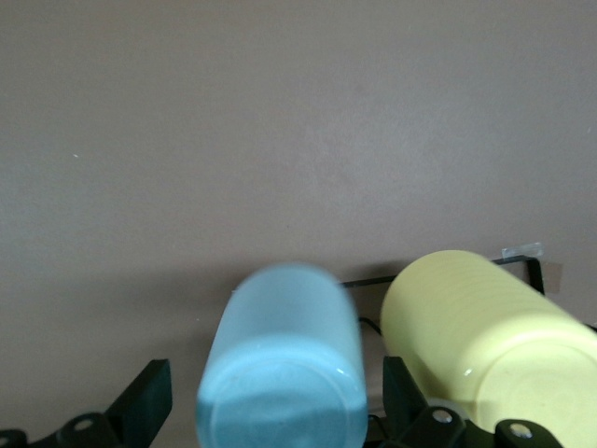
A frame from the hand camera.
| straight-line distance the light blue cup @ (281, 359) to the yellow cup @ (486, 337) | 7 centimeters |
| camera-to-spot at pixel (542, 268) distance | 28 centimeters |
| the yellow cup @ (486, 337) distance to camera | 13 centimeters |
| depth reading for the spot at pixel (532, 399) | 12 centimeters |
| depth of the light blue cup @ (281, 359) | 13 centimeters |
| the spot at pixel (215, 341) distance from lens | 16 centimeters |
